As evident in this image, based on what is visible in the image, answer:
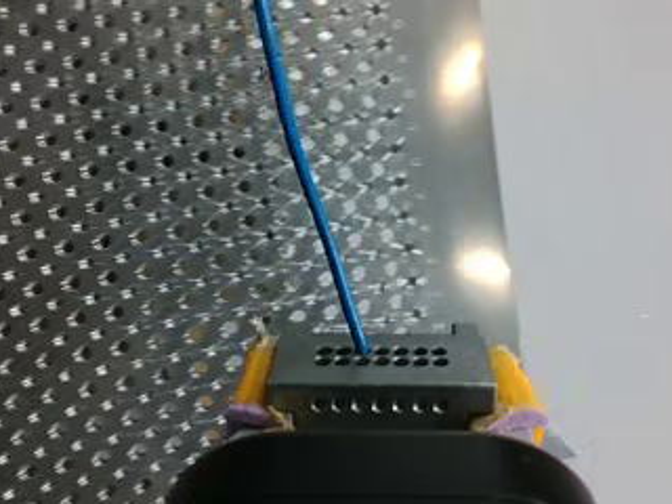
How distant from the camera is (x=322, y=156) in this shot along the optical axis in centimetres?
37.2

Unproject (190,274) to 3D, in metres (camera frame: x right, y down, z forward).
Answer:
(-0.083, 0.013, 0.367)

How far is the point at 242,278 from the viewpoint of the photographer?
1.211 feet

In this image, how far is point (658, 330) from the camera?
39.1 centimetres

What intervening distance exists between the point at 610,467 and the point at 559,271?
0.425 feet

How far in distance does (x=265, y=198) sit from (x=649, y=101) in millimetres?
246

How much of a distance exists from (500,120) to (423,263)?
99 millimetres

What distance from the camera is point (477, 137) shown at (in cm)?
37.8

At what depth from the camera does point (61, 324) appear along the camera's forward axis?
362mm

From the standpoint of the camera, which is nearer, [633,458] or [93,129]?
[93,129]

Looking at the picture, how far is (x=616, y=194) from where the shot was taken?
1.272ft

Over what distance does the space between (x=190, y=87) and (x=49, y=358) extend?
0.564ft

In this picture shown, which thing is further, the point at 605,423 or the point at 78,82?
the point at 605,423

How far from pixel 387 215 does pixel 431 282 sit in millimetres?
48

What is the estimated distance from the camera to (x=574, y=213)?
38.6 centimetres

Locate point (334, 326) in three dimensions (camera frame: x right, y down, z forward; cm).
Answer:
(-0.1, 4.4, 37.3)

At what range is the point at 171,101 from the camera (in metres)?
0.365

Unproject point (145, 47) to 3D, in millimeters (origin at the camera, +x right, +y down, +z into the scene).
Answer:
(-105, -114, 364)

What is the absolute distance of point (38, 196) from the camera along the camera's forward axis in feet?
1.196

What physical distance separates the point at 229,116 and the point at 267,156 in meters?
0.031

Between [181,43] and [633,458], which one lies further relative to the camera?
[633,458]
